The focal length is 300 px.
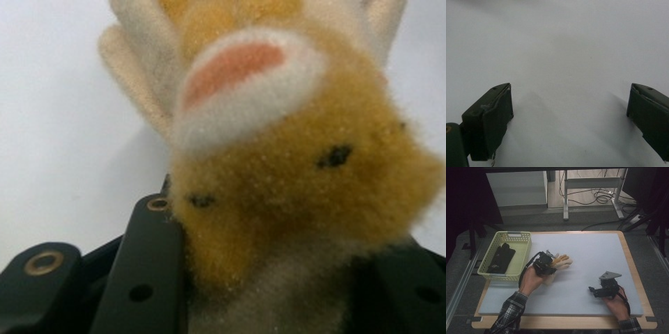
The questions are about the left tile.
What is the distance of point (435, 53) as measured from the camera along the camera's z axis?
7.66 inches

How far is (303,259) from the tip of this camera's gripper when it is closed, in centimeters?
5.1

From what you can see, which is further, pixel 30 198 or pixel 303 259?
pixel 30 198

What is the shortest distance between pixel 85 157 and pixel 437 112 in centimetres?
21.4

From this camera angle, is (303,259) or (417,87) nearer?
(303,259)

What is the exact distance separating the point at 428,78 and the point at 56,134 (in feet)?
0.767

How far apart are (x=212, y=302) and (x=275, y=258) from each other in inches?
0.70

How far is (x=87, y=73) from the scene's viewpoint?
0.193 meters

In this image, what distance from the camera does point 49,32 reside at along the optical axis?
7.96 inches

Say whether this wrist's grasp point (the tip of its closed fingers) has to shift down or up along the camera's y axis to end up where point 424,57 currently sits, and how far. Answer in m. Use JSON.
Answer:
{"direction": "up", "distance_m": 0.073}

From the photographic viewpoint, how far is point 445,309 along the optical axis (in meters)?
0.049

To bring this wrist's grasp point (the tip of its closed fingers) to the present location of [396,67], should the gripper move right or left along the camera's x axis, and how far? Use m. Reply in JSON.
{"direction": "right", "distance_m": 0.101}

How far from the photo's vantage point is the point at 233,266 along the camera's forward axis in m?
0.065

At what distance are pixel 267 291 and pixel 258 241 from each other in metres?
0.012

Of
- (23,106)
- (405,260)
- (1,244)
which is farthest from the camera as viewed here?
(23,106)

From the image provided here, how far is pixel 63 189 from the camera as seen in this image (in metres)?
0.173

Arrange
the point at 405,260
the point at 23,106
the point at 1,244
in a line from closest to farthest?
1. the point at 405,260
2. the point at 1,244
3. the point at 23,106

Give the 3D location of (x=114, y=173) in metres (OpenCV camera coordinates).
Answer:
(-0.062, 0.004, 0.175)

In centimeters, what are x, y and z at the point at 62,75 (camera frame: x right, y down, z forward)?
(-10.3, -5.8, 19.3)

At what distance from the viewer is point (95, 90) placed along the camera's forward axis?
7.47 inches

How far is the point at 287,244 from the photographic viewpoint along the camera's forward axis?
6.3 centimetres

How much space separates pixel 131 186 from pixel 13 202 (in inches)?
2.66

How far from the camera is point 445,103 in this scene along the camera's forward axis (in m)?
0.185

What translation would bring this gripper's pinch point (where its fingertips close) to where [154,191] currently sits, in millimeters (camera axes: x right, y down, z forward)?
(-50, 12, 61)

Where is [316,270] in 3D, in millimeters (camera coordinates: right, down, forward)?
(20, 22, 64)

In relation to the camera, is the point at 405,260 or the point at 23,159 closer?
the point at 405,260

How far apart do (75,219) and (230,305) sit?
0.131 metres
